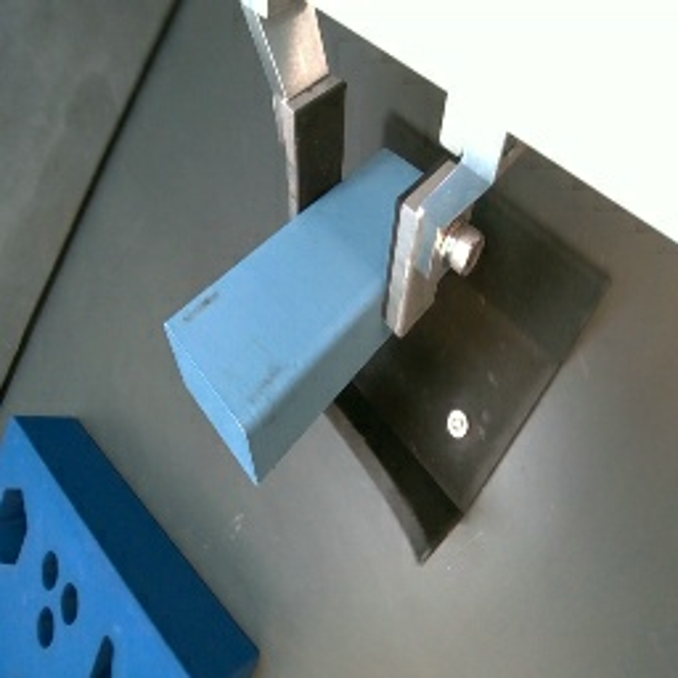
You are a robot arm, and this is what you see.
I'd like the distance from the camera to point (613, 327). 19.1 centimetres
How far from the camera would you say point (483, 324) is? 21.0 centimetres
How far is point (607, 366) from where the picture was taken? 19.0 centimetres
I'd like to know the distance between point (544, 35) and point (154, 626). 26.1 centimetres
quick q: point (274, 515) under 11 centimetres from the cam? no
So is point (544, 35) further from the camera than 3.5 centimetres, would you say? yes
